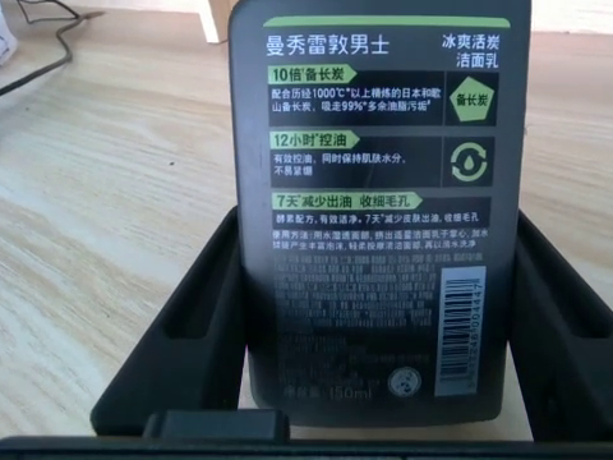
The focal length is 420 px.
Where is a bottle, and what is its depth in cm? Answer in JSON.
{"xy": [379, 83], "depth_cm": 8.4}
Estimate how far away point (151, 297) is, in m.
0.17
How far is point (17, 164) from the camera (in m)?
0.28
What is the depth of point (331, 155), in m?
0.09
